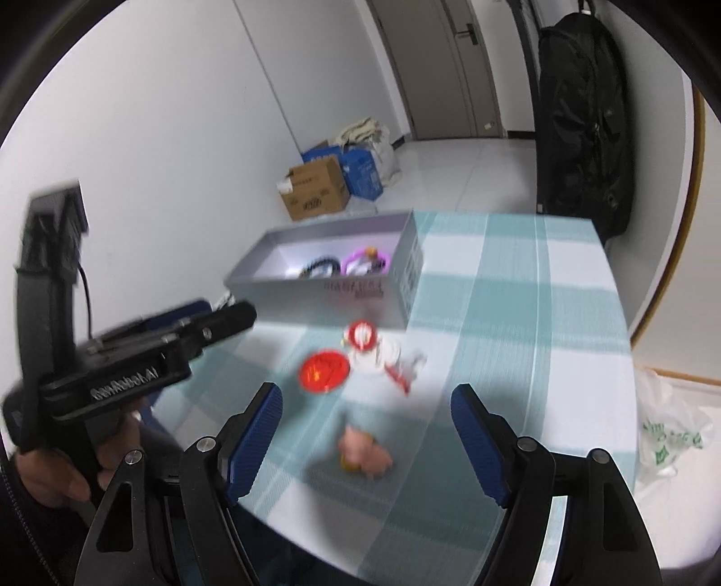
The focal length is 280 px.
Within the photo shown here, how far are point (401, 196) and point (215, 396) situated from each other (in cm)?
140.9

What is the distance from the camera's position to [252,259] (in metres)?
0.297

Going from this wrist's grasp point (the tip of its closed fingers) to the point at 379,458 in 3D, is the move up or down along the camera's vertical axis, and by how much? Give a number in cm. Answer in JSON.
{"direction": "down", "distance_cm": 5.0}

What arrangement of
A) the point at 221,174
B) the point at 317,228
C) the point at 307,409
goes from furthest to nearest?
1. the point at 221,174
2. the point at 317,228
3. the point at 307,409

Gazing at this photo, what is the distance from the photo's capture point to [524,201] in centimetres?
106.8

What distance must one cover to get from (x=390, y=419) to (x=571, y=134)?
18.59 inches

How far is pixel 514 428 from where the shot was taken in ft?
0.474

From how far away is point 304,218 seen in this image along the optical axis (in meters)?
1.204

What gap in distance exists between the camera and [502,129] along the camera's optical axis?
5.819 ft

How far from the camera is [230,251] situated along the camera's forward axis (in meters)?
1.051

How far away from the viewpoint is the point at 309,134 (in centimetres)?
128.6

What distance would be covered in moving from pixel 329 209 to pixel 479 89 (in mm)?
1812

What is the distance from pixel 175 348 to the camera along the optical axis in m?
0.094

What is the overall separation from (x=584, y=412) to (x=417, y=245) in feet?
0.671

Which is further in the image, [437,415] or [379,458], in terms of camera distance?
[437,415]

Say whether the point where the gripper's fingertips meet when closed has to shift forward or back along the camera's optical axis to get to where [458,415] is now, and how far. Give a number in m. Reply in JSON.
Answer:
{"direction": "back", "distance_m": 0.031}

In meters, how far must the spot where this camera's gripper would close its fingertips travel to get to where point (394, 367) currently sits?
0.064

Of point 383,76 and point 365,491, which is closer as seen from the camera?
point 365,491

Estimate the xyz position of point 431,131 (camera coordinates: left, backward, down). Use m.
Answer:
(-0.588, -2.108, -1.660)

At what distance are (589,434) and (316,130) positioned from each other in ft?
5.554

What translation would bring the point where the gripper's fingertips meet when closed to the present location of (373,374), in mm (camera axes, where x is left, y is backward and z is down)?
(-4, -79, 11)

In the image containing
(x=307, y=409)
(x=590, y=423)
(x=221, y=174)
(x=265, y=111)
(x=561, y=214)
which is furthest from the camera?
(x=265, y=111)

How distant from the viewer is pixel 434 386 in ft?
0.613

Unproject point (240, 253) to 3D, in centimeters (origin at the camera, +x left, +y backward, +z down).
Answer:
(54.5, -109.2, -25.6)

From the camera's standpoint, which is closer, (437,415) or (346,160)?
(437,415)

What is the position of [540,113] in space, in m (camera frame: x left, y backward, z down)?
(-0.344, -0.362, -0.396)

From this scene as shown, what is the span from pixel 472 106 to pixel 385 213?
7.830 feet
